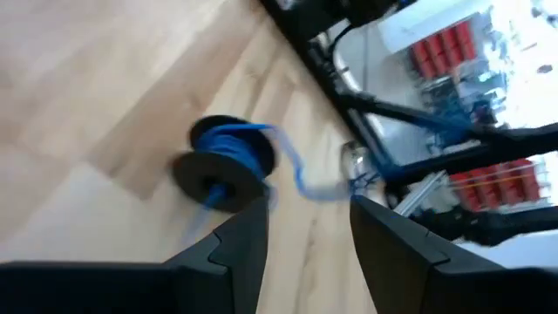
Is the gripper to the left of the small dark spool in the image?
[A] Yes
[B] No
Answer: B
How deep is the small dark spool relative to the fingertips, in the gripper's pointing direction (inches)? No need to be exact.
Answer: 3 inches
